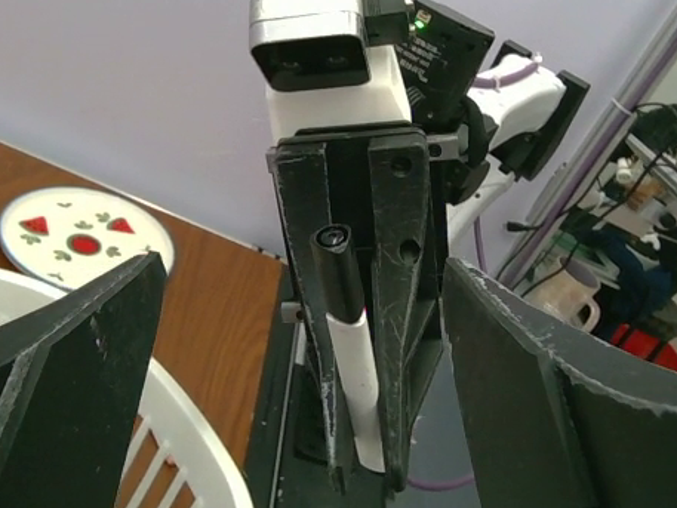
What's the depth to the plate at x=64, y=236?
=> It's about 69.5 centimetres away.
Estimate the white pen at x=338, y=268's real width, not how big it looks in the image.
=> roughly 1.3 centimetres
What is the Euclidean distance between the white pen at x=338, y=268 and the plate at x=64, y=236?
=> About 62.5 centimetres.
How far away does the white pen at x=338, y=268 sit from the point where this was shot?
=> Maybe 16.4 centimetres.
